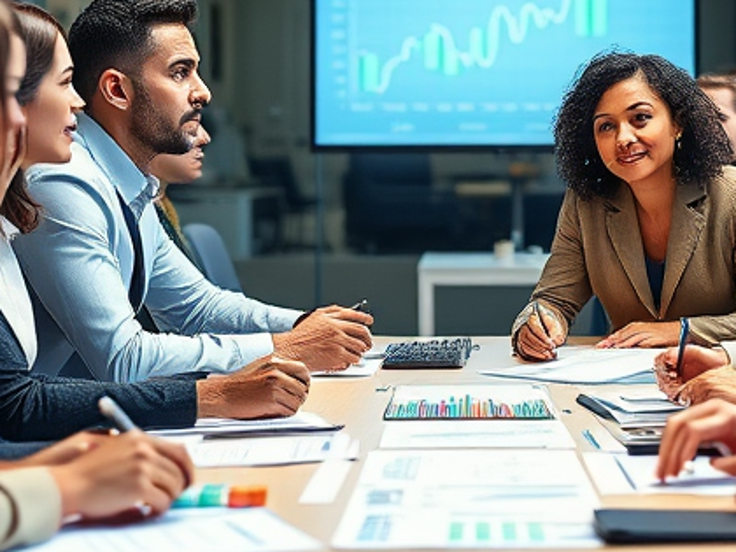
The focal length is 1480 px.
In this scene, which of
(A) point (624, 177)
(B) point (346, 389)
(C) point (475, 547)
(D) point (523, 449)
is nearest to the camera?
(C) point (475, 547)

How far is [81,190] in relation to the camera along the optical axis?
288 centimetres

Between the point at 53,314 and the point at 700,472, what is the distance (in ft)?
4.66

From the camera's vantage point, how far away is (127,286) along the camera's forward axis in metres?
3.09

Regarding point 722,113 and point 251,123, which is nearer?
point 722,113

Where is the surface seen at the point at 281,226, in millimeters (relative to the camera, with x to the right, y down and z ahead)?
(-409, -237, 7090)

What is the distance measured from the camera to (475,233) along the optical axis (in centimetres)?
701

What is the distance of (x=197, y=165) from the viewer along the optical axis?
11.4 feet

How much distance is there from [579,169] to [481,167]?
3.09 meters

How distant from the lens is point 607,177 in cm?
391

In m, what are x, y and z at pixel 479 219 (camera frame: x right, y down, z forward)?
(0.53, -0.27, 7.00)

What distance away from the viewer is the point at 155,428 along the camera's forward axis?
2410 mm

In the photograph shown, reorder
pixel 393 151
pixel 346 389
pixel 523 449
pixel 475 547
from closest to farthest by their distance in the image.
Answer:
pixel 475 547
pixel 523 449
pixel 346 389
pixel 393 151

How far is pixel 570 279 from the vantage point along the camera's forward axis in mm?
3882

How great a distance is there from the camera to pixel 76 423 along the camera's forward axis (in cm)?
234

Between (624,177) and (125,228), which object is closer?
(125,228)

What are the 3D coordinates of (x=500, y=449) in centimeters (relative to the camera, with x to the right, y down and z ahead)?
(19, 25, 213)

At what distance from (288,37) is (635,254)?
3568mm

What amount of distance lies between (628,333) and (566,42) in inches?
145

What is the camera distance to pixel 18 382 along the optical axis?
232 cm

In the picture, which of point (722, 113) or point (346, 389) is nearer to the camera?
point (346, 389)

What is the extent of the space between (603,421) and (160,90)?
4.60 feet

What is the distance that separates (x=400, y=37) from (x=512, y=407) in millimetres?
4597
